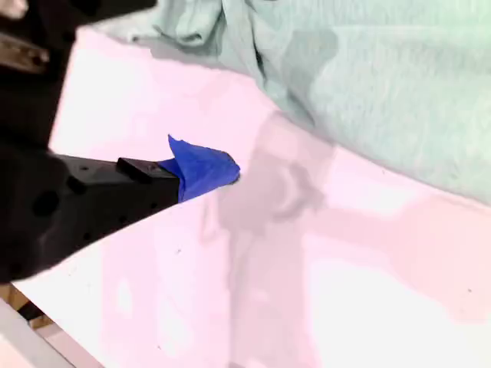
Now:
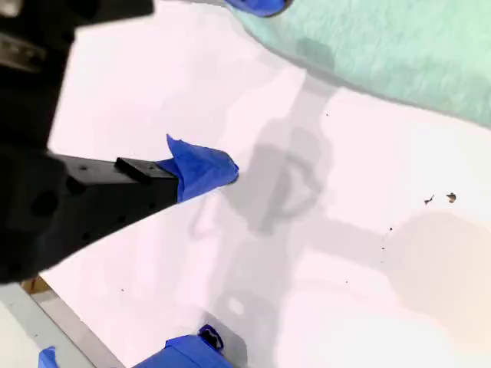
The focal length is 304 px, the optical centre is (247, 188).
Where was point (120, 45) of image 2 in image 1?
[122, 96]
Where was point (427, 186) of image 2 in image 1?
out of view
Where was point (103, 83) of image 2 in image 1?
[109, 138]
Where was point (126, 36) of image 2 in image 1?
[129, 86]
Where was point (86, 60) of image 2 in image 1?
[87, 115]
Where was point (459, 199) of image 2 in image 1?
out of view
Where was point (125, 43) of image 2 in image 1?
[128, 94]
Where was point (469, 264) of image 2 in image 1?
out of view
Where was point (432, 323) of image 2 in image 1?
out of view
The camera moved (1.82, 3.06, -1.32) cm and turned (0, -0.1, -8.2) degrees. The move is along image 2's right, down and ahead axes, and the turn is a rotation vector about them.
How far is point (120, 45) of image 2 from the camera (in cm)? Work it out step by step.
Same point in image 1: (122, 96)
Lens distortion: small
Without the rotation = (122, 96) rotated by (0, 0.1, 8.2) degrees = (137, 79)
Shift in y = 79 - 45 = 34 px
Pixels from centre = 79 - 188 = -109 px
Depth = (focal length * move down - pixels from centre * move ahead) / shift = (304 * 3.06 - (-109) * (-1.32)) / 34 = (930.24 - 143.88) / 34 = 786.36 / 34 = 23.1 cm
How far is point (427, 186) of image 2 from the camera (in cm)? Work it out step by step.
Same point in image 1: out of view, so can't triangulate
Estimated depth ≈ 12.7 cm
